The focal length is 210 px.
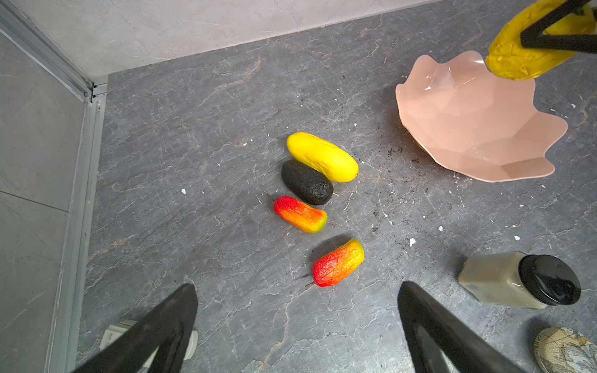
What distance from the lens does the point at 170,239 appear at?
12.96 inches

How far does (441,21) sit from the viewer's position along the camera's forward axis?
53.2 cm

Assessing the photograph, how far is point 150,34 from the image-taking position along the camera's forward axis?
0.45m

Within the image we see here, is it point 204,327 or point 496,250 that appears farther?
point 496,250

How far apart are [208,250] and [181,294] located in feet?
0.85

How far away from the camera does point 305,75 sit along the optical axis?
0.47m

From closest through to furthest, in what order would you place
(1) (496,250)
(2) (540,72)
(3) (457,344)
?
1. (3) (457,344)
2. (2) (540,72)
3. (1) (496,250)

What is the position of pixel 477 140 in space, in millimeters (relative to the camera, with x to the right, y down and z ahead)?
(324, -67, 377)

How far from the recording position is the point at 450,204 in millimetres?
339

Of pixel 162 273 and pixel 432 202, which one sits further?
pixel 432 202

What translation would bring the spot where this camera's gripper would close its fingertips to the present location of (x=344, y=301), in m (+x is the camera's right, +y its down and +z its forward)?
(0.064, 0.107, 0.196)

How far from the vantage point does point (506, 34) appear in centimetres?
21.8

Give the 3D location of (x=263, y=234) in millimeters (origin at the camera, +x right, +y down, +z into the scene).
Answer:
(-55, 80, 328)

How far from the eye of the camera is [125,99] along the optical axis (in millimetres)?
455

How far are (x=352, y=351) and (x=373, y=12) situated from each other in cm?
69.8

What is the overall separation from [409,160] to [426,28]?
14.91 inches

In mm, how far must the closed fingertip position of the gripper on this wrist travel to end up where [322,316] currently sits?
228

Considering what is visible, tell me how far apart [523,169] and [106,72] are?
2.728 ft

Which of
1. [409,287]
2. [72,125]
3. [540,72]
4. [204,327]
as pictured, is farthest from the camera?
[72,125]

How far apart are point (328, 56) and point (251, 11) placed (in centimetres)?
19.8

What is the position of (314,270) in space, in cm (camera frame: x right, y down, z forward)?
(2.2, 11.5, 28.4)

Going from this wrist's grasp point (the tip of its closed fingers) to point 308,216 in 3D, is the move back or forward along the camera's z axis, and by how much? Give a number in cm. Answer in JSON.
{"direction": "forward", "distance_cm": 21.5}

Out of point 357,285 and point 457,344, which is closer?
point 457,344

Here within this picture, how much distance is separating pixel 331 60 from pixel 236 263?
1.465ft

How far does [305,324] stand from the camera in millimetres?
280

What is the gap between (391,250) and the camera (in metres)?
0.31

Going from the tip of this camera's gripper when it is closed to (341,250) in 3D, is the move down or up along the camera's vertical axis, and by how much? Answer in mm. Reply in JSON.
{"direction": "down", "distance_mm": 40}
